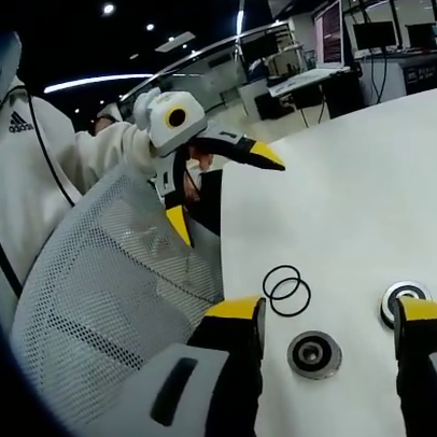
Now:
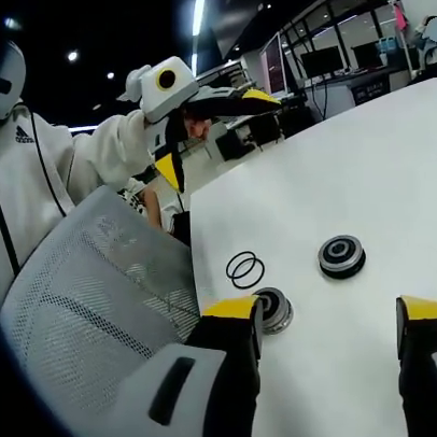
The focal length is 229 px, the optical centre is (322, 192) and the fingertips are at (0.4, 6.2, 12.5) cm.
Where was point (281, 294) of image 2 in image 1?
[334, 343]
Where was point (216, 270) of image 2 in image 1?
[247, 276]
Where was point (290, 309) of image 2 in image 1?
[340, 359]
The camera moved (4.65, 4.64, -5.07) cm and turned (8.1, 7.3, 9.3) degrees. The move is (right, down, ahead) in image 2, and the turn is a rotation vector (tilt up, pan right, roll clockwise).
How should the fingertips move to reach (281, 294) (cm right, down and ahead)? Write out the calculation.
In image 1: (334, 343)
Lens distortion: too large to triangulate
Depth ≈ 18.1 cm
Right of the camera ≈ -3.5 cm
Down from the camera ≈ 8.8 cm
From the fingertips = (right, down, depth) − fingertips = (-3.5, 8.8, 18.1) − (0.4, 6.2, 12.5) = (-3.9, 2.6, 5.6) cm
Would closing now pinch that exact spot? no
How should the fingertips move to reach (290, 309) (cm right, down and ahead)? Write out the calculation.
In image 1: (340, 359)
Lens distortion: too large to triangulate
Depth ≈ 17.7 cm
Right of the camera ≈ -2.8 cm
Down from the camera ≈ 10.1 cm
From the fingertips = (right, down, depth) − fingertips = (-2.8, 10.1, 17.7) − (0.4, 6.2, 12.5) = (-3.2, 3.9, 5.2) cm
Would closing now pinch that exact spot? no
